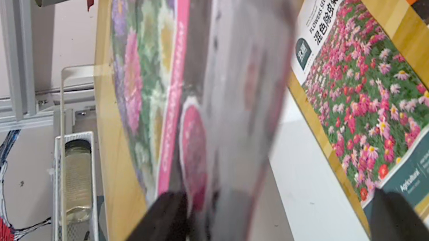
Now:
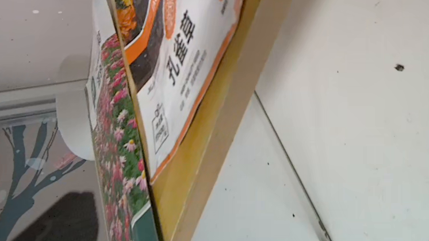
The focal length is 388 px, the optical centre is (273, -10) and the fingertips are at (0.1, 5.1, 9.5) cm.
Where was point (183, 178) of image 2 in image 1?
out of view
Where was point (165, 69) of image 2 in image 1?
out of view
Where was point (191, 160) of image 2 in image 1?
out of view
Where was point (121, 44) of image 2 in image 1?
out of view
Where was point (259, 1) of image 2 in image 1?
out of view
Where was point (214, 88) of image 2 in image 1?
out of view
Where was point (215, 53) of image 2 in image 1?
out of view
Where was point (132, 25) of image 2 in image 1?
out of view
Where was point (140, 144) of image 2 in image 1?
[414, 72]
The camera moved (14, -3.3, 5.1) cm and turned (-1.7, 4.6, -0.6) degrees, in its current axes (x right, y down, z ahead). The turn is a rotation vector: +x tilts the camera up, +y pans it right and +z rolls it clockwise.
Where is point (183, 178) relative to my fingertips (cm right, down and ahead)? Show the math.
Same point in image 1: out of view, so can't triangulate
Estimated depth ≈ 15.5 cm
Right of the camera ≈ -3.6 cm
Down from the camera ≈ 7.0 cm
From the fingertips = (right, down, depth) - fingertips = (-3.6, 7.0, 15.5) - (0.1, 5.1, 9.5) = (-3.7, 1.9, 6.0) cm
Between the fingers? no
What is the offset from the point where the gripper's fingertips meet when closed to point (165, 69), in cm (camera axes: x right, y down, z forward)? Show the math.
Same point in image 1: out of view, so can't triangulate
Estimated depth ≈ 16.4 cm
Right of the camera ≈ -4.6 cm
Down from the camera ≈ 3.1 cm
From the fingertips = (right, down, depth) - fingertips = (-4.6, 3.1, 16.4) - (0.1, 5.1, 9.5) = (-4.7, -2.0, 6.9) cm
Between the fingers? no
